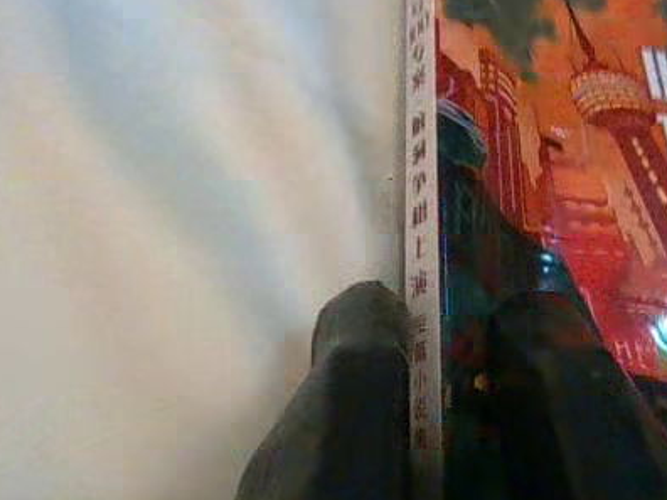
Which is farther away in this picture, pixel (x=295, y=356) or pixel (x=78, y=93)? pixel (x=78, y=93)
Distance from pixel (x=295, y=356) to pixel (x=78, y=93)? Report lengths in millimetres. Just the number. 64
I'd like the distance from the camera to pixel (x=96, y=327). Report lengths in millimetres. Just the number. 105
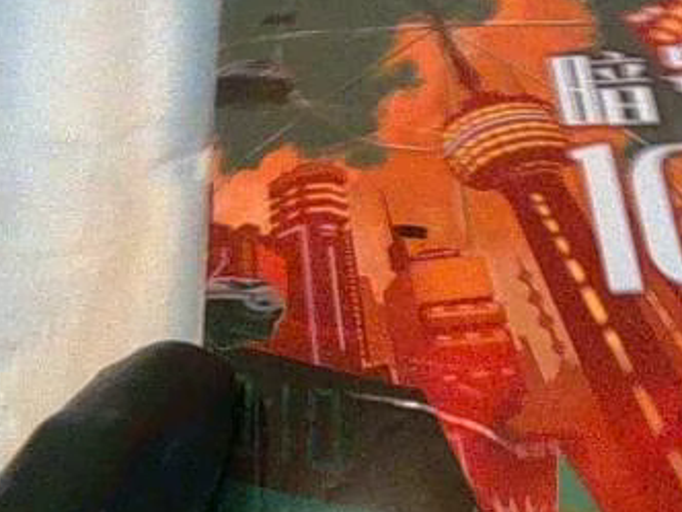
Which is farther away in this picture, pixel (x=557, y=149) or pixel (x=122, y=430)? pixel (x=557, y=149)
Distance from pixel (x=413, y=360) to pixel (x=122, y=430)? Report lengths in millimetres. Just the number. 38
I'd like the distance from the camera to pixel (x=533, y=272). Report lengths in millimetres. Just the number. 105
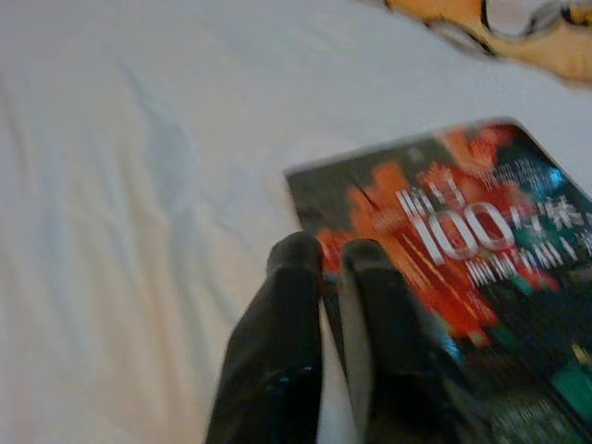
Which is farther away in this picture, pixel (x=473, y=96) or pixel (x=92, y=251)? pixel (x=473, y=96)
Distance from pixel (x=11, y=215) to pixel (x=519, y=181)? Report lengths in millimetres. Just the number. 293
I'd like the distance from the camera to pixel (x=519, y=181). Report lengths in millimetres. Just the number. 203
